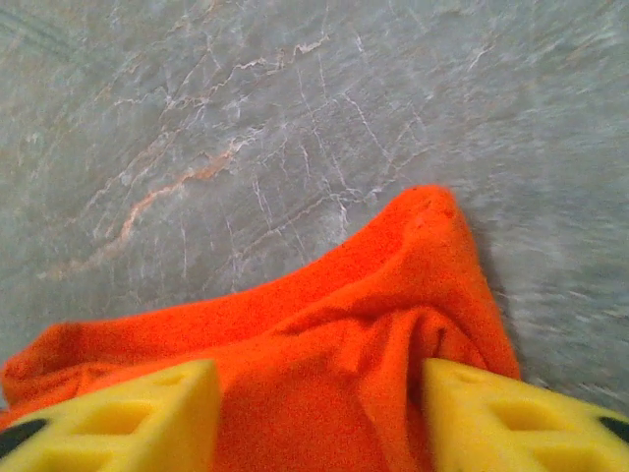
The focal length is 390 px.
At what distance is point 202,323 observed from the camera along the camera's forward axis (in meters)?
0.141

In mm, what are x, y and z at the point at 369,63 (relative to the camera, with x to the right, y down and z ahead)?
(18, -59, 133)

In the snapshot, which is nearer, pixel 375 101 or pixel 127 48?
pixel 375 101

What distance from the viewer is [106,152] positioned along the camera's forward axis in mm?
224

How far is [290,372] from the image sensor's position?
0.100 metres

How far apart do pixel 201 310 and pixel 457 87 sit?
11.5 cm

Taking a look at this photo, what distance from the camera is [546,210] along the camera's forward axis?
3.75 inches

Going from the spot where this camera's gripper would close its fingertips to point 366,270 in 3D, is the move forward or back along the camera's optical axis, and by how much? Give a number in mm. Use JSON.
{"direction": "forward", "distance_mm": 19}

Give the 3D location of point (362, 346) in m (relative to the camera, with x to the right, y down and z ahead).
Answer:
(0.011, 0.029, 0.096)

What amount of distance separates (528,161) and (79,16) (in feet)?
1.086

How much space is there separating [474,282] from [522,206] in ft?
0.082

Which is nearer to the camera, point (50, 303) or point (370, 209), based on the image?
point (370, 209)

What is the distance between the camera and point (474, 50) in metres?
0.113

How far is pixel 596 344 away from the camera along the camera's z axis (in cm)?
8.5

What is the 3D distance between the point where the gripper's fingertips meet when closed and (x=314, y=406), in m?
0.011

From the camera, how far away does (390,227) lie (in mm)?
111

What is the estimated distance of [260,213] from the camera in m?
0.148

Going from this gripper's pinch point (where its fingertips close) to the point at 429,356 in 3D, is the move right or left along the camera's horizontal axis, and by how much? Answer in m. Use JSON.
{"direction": "right", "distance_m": 0.026}

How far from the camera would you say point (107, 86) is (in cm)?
23.9

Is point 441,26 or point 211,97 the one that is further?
point 211,97

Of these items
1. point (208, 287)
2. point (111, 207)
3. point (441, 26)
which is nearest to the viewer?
point (441, 26)

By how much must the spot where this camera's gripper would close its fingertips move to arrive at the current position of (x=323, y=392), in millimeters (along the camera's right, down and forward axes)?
(1, 6, 5)

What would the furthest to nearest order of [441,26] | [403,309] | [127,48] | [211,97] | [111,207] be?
1. [127,48]
2. [111,207]
3. [211,97]
4. [441,26]
5. [403,309]

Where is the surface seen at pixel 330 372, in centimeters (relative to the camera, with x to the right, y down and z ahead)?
(0.3, 3.6, 9.8)

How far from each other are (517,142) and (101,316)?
20.1 centimetres

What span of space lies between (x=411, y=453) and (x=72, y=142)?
0.888 ft

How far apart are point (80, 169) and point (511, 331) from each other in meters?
0.252
